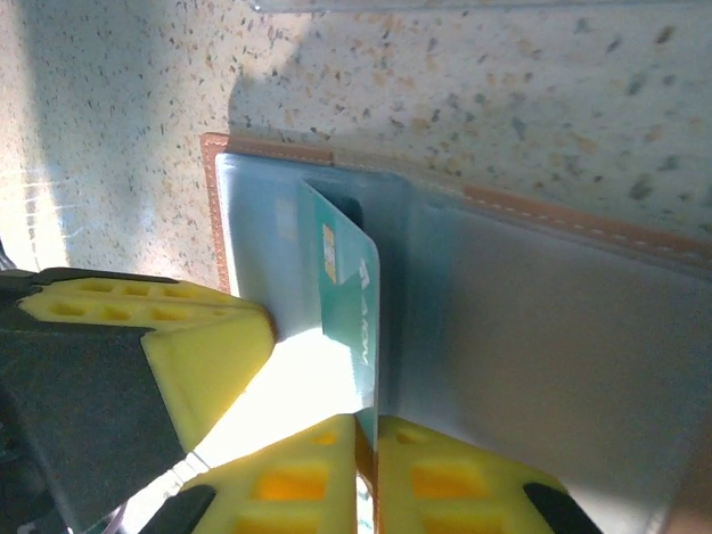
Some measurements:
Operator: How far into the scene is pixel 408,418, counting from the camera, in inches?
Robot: 4.7 inches or so.
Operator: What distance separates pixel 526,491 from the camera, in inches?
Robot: Roughly 2.4 inches from the viewpoint.
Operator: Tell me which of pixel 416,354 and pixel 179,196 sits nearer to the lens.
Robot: Pixel 416,354, by the look of it.
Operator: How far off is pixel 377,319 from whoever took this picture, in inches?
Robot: The depth is 3.6 inches.
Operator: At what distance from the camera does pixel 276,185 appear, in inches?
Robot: 4.6 inches or so.
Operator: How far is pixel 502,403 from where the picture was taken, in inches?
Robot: Somewhere near 3.9 inches.
